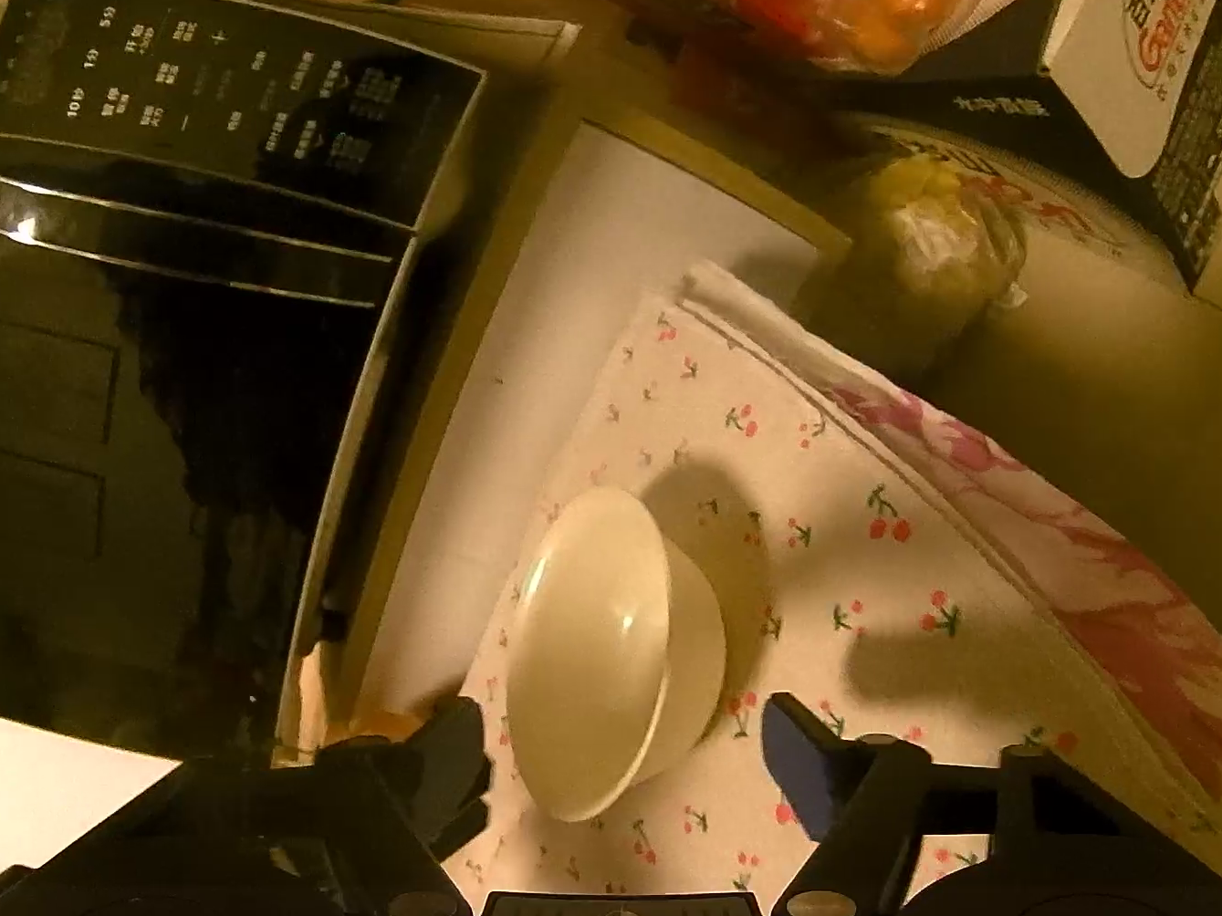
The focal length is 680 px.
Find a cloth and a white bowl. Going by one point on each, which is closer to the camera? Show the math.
Cloth: pixel (867, 597), depth ≈ 17.2 cm
White bowl: pixel (613, 687), depth ≈ 25.1 cm
Compare the depths: 17.2 < 25.1
Answer: cloth
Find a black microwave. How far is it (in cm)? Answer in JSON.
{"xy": [193, 189], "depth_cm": 20.0}
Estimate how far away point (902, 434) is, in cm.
18.3
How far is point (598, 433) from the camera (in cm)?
33.8
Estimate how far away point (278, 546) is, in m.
0.311
